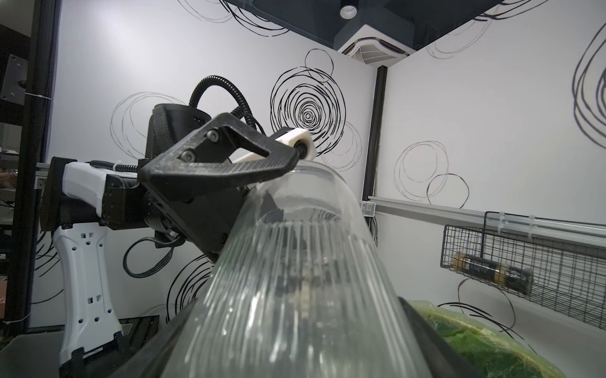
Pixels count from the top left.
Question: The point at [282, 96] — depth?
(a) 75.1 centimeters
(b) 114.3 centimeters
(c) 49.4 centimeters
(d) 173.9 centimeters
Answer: (a)

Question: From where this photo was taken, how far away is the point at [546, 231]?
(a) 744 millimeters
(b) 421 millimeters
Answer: (b)

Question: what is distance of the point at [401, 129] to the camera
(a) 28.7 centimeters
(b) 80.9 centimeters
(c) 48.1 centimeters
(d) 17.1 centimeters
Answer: (b)

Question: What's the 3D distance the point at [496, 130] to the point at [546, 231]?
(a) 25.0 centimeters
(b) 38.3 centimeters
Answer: (a)

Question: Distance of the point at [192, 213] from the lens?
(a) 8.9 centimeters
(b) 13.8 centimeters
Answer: (b)

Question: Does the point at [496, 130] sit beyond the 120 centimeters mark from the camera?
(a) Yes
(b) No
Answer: (b)

